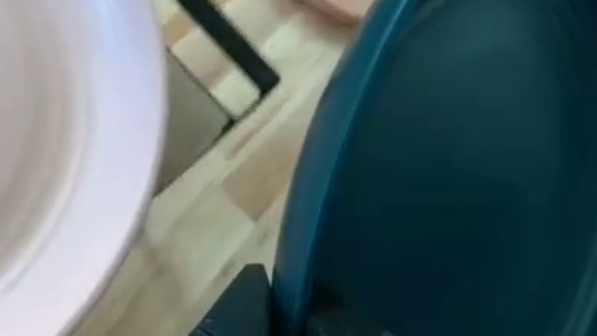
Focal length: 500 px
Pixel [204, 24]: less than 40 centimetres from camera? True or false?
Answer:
True
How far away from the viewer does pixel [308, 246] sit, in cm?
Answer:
About 8.3 centimetres
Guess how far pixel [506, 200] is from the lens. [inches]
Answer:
About 6.4 inches
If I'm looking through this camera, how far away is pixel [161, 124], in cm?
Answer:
About 13.8 centimetres
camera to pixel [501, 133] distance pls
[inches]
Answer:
About 6.1 inches
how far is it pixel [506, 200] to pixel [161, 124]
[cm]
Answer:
About 10.6 centimetres
